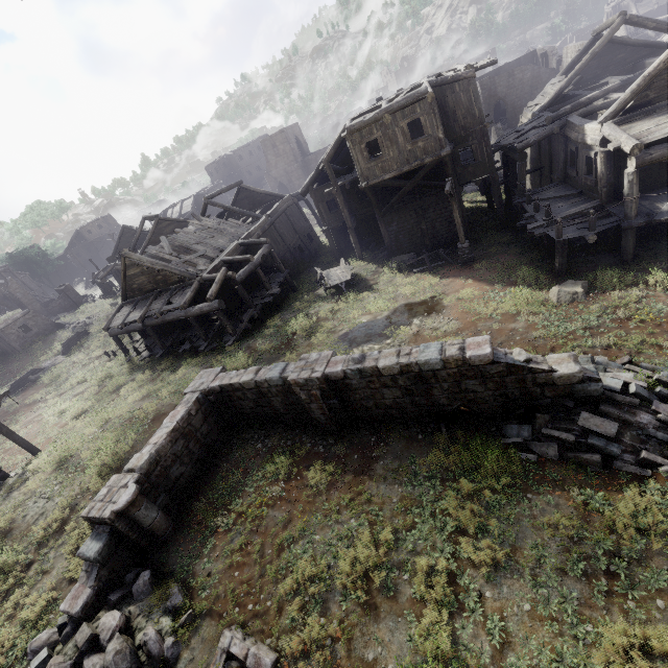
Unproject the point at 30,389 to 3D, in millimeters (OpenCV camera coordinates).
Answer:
(-22993, 4235, 25328)

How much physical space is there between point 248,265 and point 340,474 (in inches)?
618

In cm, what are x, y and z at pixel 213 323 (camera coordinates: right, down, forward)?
(-831, -76, 2302)

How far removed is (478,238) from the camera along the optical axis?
70.4ft

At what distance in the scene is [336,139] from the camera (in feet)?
67.0

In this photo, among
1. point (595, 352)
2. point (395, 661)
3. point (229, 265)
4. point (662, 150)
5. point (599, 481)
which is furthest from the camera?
point (229, 265)

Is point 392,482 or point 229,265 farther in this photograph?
point 229,265

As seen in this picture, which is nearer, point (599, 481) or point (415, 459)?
point (599, 481)

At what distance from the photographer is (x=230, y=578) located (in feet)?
27.3

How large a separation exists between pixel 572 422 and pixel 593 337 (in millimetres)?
4336

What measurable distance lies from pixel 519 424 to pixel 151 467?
11.0 m

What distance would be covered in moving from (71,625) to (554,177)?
92.5ft

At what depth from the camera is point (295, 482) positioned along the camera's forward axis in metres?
10.1

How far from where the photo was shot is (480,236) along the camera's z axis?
2147 cm

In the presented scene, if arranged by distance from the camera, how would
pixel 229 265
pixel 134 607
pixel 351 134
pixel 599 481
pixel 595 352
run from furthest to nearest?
pixel 229 265, pixel 351 134, pixel 595 352, pixel 134 607, pixel 599 481

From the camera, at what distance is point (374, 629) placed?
6.52 meters

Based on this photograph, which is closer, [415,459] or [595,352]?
[415,459]

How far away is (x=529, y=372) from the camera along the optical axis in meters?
8.37

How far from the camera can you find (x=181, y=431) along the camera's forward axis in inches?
453

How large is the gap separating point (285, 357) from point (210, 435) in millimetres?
5562

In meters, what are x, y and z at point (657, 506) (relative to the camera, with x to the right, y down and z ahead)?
(6.19, 3.31, 6.40)

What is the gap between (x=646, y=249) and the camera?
14125 mm

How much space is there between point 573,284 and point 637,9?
270 feet
